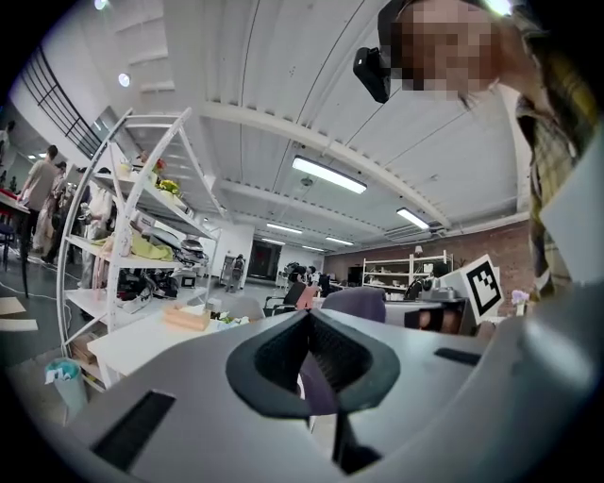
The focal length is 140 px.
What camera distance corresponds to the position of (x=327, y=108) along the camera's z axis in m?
1.281

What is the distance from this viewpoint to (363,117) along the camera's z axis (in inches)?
50.65

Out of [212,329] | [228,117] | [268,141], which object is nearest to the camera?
[212,329]

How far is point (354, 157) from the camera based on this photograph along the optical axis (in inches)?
69.35

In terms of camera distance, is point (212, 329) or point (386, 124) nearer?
point (212, 329)

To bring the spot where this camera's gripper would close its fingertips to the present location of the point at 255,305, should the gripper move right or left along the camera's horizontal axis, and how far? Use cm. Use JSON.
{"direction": "left", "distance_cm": 53.5}

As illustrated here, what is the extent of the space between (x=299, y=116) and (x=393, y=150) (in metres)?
1.344

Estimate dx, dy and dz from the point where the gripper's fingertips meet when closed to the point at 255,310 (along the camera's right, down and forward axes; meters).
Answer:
(-0.528, 0.694, 1.246)

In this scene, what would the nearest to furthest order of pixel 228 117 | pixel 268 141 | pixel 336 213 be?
pixel 228 117
pixel 268 141
pixel 336 213

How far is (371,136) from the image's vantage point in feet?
4.956

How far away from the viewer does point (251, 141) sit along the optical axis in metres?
1.891

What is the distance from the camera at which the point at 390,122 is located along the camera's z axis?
1.242m

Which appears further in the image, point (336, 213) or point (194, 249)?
point (336, 213)

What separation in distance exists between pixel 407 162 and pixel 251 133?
7.798ft

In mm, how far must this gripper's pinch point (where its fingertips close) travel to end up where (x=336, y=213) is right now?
3912

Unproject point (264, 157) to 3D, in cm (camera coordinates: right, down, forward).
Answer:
(-69.3, -143.4, 220.6)

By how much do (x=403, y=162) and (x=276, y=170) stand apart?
2183mm

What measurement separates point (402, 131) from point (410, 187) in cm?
122.9

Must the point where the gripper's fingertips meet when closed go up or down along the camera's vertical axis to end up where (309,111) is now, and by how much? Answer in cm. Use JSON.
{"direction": "up", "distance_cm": 157.5}

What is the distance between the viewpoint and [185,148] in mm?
749

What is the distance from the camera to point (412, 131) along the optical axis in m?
1.245

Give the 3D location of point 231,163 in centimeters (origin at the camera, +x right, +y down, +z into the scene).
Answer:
(-143.9, -150.3, 242.3)

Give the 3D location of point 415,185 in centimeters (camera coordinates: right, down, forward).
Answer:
(203.5, -100.3, 213.0)

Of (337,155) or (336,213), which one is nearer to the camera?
(337,155)

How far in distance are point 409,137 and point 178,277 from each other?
141.73 inches

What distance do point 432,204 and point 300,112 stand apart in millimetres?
3148

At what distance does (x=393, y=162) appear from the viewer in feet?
5.982
